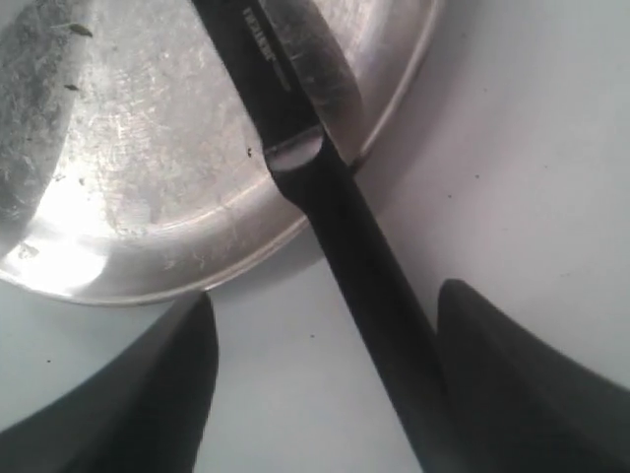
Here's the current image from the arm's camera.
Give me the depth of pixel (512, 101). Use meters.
Approximately 0.159 meters.
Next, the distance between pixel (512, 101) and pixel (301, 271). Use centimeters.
Approximately 9.2 centimeters.
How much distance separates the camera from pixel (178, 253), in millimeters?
Approximately 182 millimeters.
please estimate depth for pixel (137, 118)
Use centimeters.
Approximately 18.4 centimeters.
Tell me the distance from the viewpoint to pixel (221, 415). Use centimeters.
Approximately 19.0 centimeters.
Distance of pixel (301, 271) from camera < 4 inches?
No.
